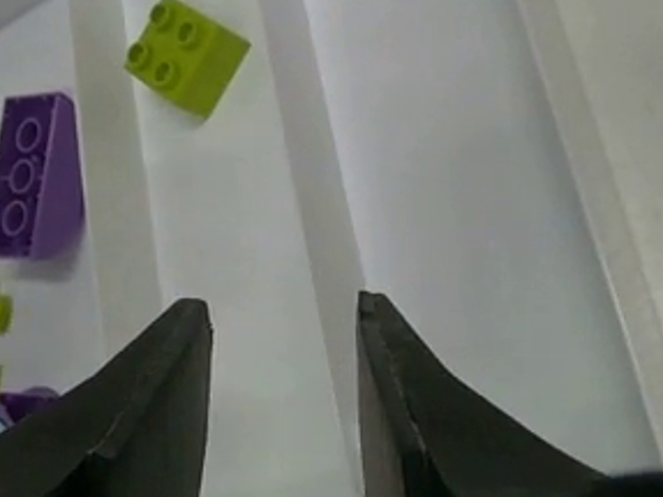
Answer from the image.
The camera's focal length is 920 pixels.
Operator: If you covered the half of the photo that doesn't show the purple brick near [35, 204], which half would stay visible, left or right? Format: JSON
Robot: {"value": "left"}
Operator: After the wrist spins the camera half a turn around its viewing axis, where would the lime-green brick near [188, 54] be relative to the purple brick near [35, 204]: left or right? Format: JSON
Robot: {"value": "left"}
